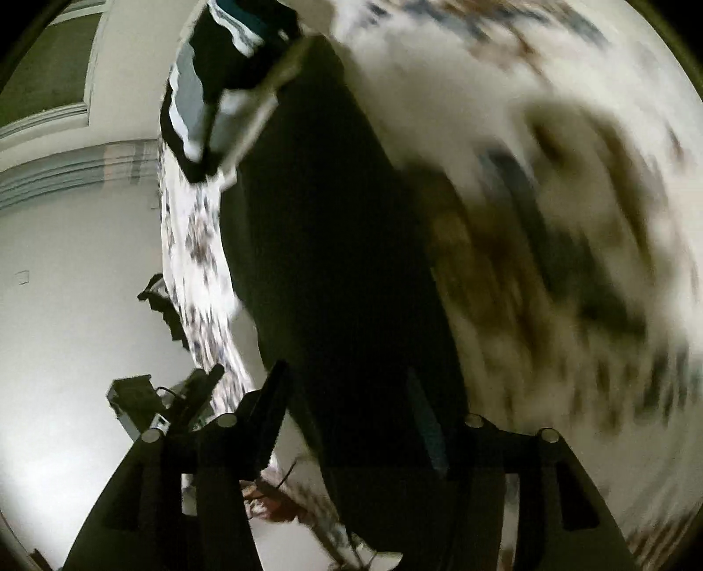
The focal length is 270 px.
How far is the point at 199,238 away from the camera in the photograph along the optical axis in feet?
1.489

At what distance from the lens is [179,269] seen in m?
0.637

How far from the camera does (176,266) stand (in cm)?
65.7

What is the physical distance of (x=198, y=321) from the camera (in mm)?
574

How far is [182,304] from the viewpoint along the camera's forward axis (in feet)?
2.205

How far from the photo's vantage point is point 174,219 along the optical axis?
61.5 cm

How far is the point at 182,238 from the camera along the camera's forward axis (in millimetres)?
565

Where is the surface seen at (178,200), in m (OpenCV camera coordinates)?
(-0.457, -0.252, 0.560)

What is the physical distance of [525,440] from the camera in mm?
66

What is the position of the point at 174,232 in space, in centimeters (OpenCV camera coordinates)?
(-50.8, -18.0, 62.6)

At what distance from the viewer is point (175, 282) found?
0.714 m
